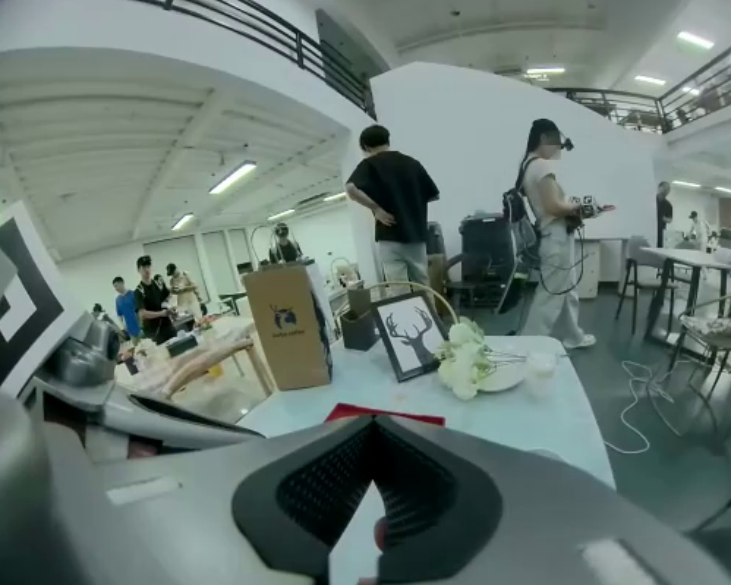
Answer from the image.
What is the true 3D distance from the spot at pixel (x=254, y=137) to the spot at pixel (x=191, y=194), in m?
Approximately 2.061m

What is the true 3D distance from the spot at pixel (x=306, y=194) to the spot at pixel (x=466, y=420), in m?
Approximately 5.579m

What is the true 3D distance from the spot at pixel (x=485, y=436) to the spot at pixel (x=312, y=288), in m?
Approximately 0.390m

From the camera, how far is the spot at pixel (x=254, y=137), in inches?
Approximately 96.4in

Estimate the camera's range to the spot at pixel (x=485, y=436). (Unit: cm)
Approximately 25.2cm

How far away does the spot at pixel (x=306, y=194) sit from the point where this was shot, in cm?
Approximately 501.8cm

